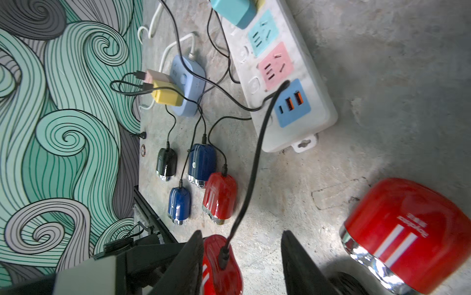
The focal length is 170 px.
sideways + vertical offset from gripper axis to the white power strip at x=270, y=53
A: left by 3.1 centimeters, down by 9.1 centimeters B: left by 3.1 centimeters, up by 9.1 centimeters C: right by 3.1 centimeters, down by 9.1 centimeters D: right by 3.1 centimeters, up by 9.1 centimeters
D
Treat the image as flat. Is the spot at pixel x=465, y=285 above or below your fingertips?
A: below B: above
A
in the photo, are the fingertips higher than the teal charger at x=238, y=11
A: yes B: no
B
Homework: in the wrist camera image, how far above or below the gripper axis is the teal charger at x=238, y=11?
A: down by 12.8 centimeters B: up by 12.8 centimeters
B
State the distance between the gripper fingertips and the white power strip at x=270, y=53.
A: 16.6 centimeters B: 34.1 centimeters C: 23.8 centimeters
A
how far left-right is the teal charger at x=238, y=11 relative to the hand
Left by 0.4 centimeters.
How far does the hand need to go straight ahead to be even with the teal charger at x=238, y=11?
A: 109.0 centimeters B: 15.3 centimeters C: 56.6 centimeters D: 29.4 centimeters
B
